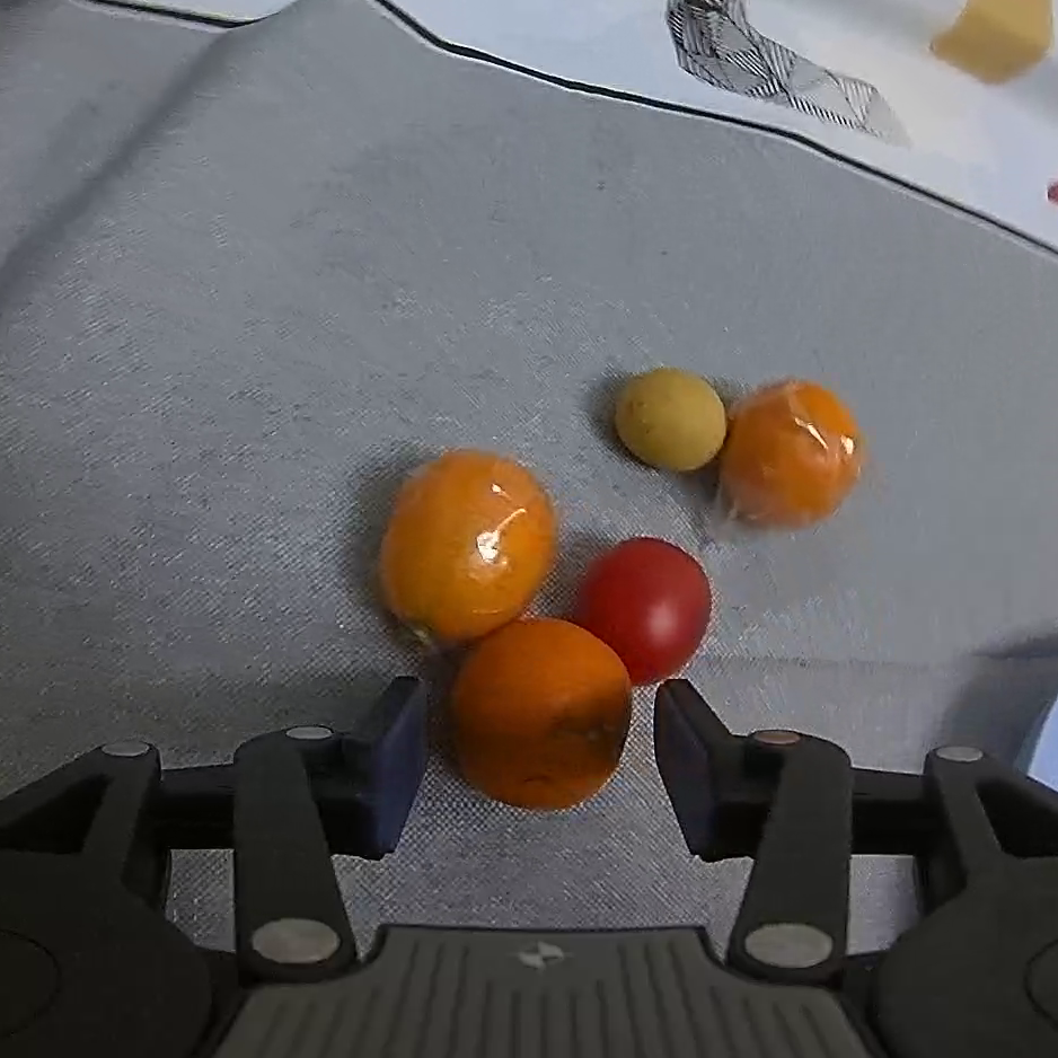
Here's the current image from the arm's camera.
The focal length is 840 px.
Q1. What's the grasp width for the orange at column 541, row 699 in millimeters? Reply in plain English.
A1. My estimate is 34 mm.

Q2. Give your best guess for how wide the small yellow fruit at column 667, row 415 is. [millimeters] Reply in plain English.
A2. Best guess: 29 mm.

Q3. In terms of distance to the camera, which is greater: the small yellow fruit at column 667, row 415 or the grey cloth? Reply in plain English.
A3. The small yellow fruit is the farther one.

